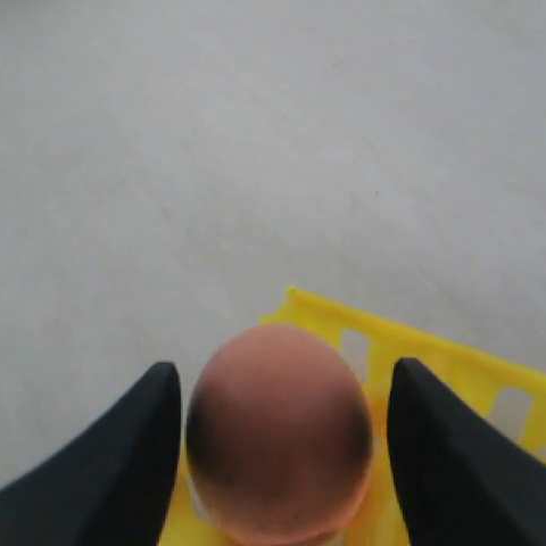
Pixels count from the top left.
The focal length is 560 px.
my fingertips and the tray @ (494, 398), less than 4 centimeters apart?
No.
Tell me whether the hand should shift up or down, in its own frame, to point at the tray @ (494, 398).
Down.
